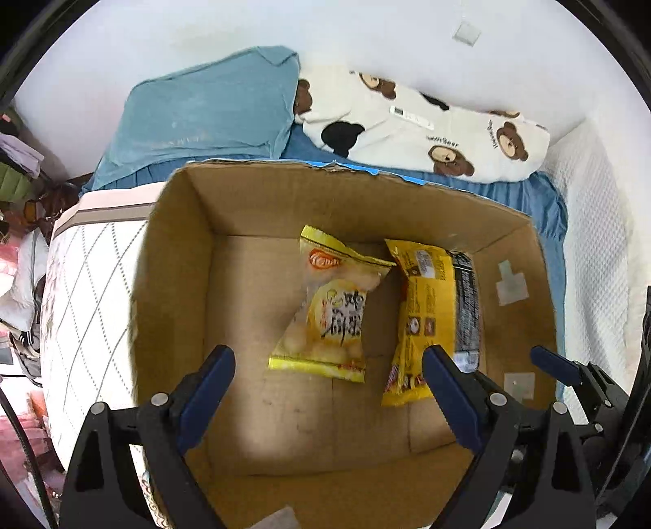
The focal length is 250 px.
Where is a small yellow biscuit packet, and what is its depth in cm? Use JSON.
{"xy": [322, 340], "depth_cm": 19.1}
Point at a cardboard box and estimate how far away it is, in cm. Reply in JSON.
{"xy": [315, 445], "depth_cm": 18.2}
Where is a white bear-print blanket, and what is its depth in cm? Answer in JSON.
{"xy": [369, 120], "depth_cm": 69.7}
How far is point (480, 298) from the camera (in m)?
0.26
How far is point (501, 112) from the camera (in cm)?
63.6
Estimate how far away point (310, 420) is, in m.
0.19
